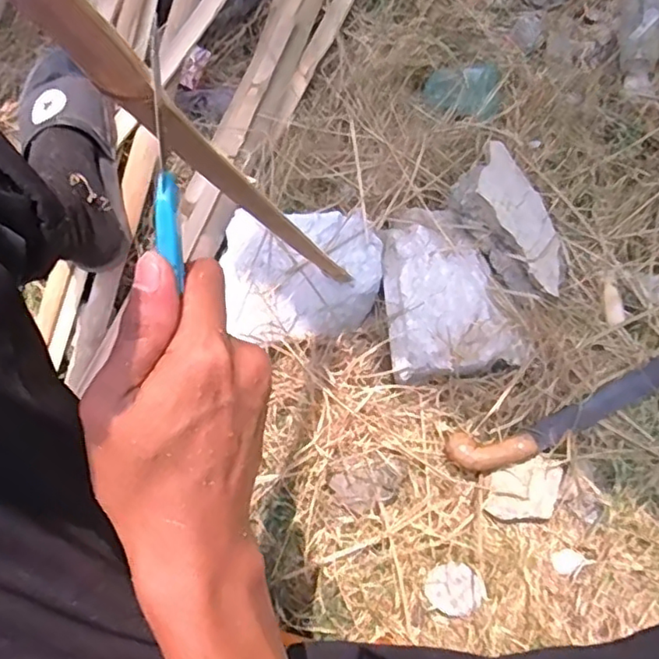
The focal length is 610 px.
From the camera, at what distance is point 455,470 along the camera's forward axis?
2.307 ft

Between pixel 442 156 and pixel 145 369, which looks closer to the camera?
pixel 145 369

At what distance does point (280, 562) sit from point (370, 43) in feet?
2.113

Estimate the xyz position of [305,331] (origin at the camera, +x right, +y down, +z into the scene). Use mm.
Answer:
(-27, 2, 693)

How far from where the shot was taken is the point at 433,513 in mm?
687

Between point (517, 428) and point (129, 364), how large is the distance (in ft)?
1.856

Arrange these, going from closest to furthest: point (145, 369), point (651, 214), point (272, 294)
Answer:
point (145, 369), point (272, 294), point (651, 214)

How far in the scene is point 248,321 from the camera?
66.1cm

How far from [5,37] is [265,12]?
330 millimetres

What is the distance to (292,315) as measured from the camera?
67.7 centimetres

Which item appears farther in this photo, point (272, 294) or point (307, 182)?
point (307, 182)

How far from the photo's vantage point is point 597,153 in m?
0.794

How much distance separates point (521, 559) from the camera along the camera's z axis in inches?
27.46

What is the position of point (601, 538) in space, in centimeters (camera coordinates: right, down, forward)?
(31.0, 23.8, 70.0)

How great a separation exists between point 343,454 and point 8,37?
66.2 centimetres

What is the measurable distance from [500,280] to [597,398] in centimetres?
17.4

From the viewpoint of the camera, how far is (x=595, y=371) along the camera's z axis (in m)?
0.710

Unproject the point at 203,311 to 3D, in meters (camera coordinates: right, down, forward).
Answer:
(-0.050, -0.007, 0.242)

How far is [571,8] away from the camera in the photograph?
857 millimetres

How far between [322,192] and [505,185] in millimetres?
228

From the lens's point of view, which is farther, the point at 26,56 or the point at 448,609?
the point at 26,56

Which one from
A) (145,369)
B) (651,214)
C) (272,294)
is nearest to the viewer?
(145,369)

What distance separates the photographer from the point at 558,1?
2.805ft
